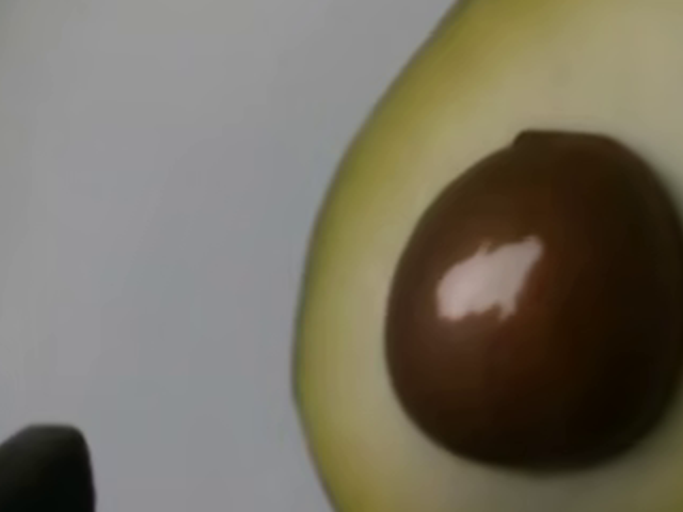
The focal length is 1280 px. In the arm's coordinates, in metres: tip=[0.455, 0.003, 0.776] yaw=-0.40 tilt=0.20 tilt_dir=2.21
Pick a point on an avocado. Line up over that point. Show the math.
Avocado: pixel (590, 267)
Going straight down, the gripper lands at: (590, 410)
Offset right in the picture ≈ 0.000 m
Offset up in the picture ≈ 0.014 m
Picture right, in the arm's axes = (cos(yaw), sin(yaw)) = (cos(-0.40), sin(-0.40)) = (0.921, -0.389)
Picture up, in the arm's axes = (-sin(yaw), cos(yaw)) = (0.389, 0.921)
Move = offset right · picture right + offset up · picture up = 0.000 · (0.921, -0.389) + 0.014 · (0.389, 0.921) = (0.005, 0.013) m
Target = tip + move = (0.455, 0.003) + (0.005, 0.013) = (0.460, 0.016) m
Distance to move = √(0.005² + 0.013²) = 0.014 m
Already lined up (within 0.02 m)? 0.014 < 0.02, so yes
